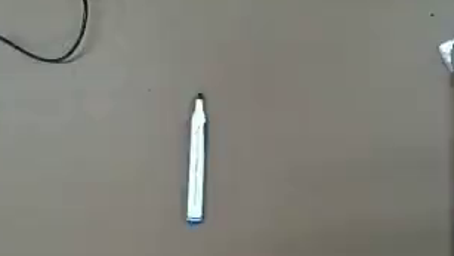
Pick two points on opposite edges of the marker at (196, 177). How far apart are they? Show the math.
Actual span ≈ 13.6 cm
Opposite edges: (195, 224), (200, 94)
Span in the image = √((200 − 195)² + (224 − 94)²) = 130 px
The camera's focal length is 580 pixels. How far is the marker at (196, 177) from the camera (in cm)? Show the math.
Distance from the camera = focal length × actual span / span in the image = 580 × 13.6 / 130 = 60.7 cm
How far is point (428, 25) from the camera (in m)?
0.583
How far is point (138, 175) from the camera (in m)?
0.613
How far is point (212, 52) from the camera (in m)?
0.595
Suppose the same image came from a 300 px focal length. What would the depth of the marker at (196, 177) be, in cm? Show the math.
Distance from the camera = focal length × actual span / span in the image = 300 × 13.6 / 130 = 31.4 cm
